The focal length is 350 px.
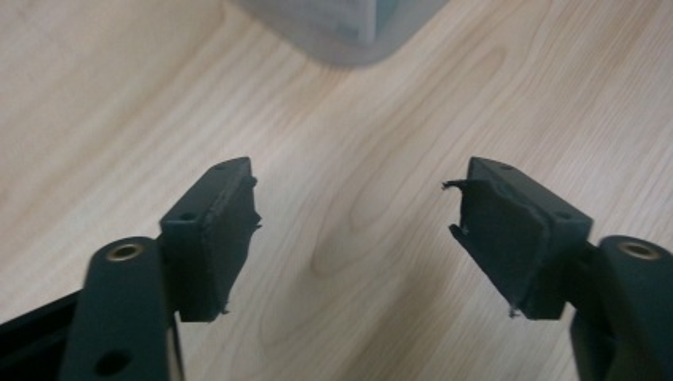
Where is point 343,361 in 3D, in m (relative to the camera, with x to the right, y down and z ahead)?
(0.002, 0.057, 0.115)

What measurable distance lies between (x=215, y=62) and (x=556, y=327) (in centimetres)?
17.6

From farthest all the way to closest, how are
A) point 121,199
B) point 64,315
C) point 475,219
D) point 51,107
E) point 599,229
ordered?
point 51,107, point 121,199, point 599,229, point 475,219, point 64,315

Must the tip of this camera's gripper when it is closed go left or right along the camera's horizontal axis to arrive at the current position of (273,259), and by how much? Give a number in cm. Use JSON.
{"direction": "left", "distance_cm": 3.3}

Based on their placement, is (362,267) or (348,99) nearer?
(362,267)

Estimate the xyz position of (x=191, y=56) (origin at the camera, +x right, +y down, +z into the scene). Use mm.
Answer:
(-71, -65, 167)

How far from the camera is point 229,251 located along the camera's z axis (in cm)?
8.5

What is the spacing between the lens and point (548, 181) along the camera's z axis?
129 millimetres

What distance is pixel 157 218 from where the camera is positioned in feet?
0.46

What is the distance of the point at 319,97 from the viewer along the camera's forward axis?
0.15m

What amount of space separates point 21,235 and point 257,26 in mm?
138

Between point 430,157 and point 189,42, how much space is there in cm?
13.0

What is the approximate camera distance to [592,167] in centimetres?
13.0

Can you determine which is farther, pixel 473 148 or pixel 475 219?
pixel 473 148

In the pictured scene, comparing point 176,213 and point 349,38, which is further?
point 349,38

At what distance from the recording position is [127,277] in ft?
0.21

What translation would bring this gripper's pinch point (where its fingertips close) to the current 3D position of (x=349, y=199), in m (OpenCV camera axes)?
(-0.005, 0.001, 0.022)

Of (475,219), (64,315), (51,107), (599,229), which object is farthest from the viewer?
(51,107)

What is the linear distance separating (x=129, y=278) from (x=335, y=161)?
90 mm

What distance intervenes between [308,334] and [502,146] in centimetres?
10.2

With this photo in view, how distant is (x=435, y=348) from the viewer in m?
0.11

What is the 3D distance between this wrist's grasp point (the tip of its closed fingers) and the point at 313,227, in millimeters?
30

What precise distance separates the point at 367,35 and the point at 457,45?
4.1cm

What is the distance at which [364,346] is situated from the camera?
0.12 meters

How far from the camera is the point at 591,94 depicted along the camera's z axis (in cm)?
14.0

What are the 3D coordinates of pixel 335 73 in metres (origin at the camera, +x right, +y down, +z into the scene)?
(-0.001, -0.053, 0.155)

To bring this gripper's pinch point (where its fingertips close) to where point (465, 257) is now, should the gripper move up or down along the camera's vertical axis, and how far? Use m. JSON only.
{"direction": "down", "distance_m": 0.022}
